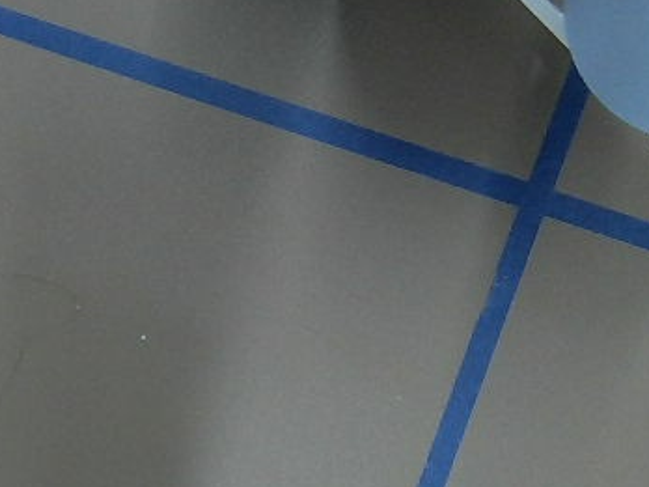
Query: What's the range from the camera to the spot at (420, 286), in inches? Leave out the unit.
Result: 13.2
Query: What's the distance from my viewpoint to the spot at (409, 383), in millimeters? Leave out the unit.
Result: 334
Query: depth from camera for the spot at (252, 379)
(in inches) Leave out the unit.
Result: 13.0
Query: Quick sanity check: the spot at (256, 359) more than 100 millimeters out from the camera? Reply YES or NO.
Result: YES.
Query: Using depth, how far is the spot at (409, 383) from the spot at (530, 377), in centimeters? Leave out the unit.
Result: 4.6
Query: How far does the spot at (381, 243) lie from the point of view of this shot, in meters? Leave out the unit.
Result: 0.335
